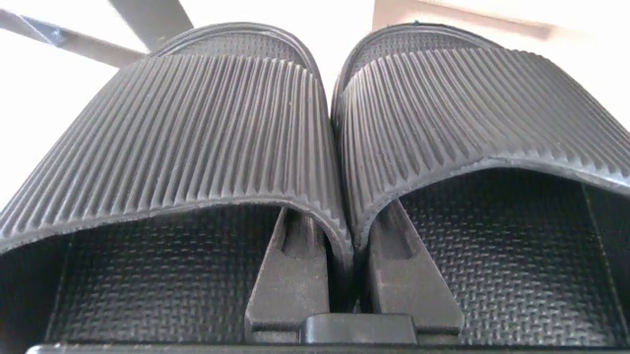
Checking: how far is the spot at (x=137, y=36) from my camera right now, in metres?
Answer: 0.424 metres
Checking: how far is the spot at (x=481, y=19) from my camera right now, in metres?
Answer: 0.409 metres
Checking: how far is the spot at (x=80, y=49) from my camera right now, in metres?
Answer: 0.555 metres
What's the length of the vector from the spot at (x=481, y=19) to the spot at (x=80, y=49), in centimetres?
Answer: 63.8 centimetres
